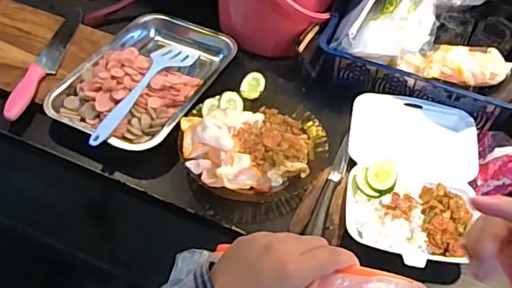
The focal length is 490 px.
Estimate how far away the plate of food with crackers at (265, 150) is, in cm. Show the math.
Edge pixels: (178, 147), (328, 147)
Physical span parallel to the image plane ~ 22.6 cm
Span in the image = 328 - 178 = 150 px
Distance = focal length * physical span / span in the image = 490 * 22.6 / 150 = 73.8 cm
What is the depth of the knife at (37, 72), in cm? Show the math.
Edge pixels: (83, 13), (4, 118)
Physical span parallel to the image plane ~ 22.5 cm
Span in the image = sqrt((83 - 4)**2 + (118 - 13)**2) = 131 px
Distance = focal length * physical span / span in the image = 490 * 22.5 / 131 = 84.2 cm
